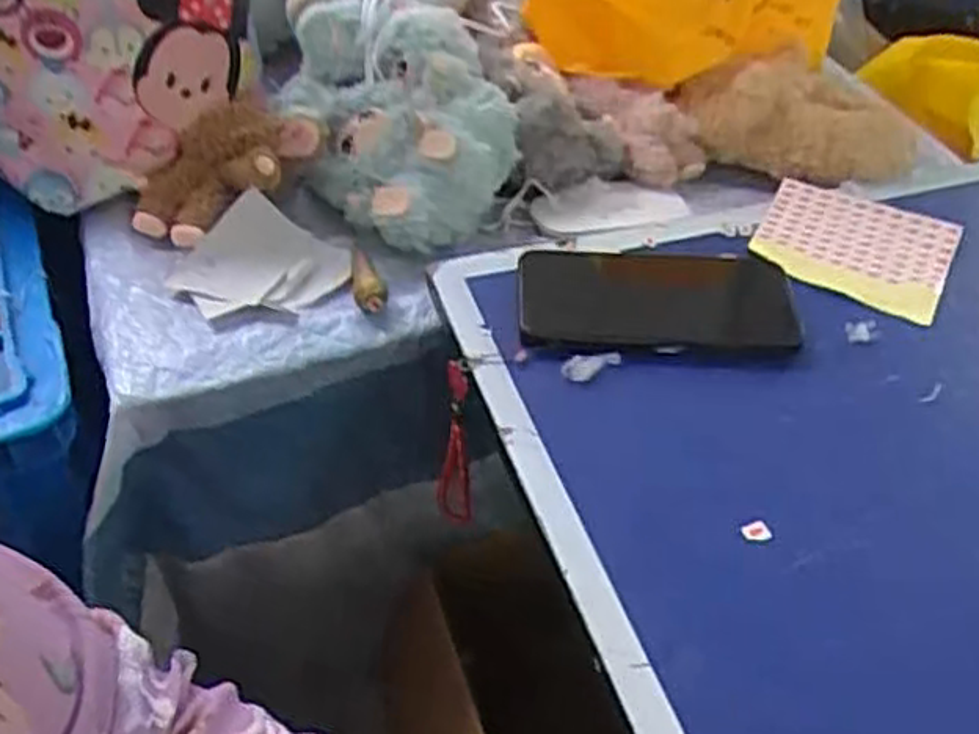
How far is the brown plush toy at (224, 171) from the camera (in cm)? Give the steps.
Edges: (143, 235), (277, 113)
Physical size across the line of sight ≈ 12.4 cm
Size in the image = √((277 - 143)² + (235 - 113)²) = 181 px
Focal length ≈ 980 px
Distance = focal length × physical size / size in the image = 980 × 12.4 / 181 = 67.1 cm
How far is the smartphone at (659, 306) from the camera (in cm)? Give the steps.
Edges: (516, 299), (794, 304)
Physical size across the line of sight ≈ 16.9 cm
Size in the image = √((794 - 516)² + (304 - 299)²) = 278 px
Distance = focal length × physical size / size in the image = 980 × 16.9 / 278 = 59.6 cm
